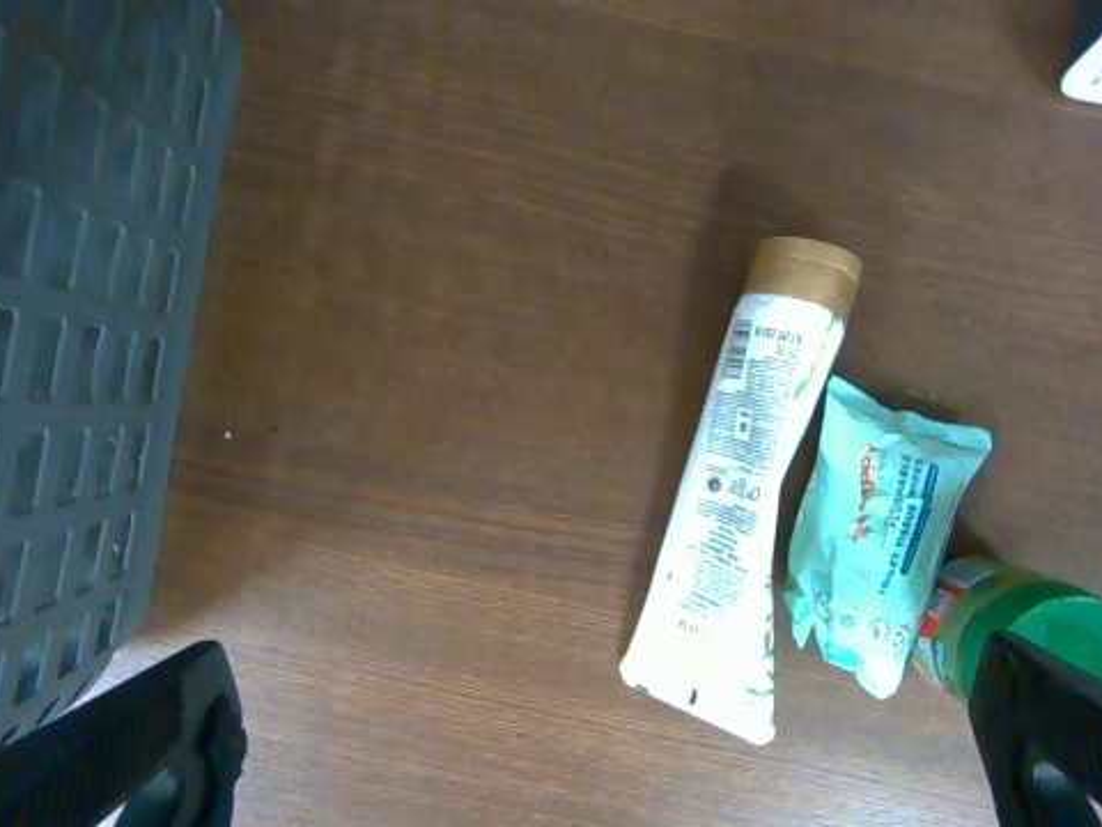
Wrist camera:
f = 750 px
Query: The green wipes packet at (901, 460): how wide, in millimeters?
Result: 63mm
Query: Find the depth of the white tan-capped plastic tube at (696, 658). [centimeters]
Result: 32.6cm
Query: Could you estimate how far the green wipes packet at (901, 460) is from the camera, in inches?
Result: 12.6in
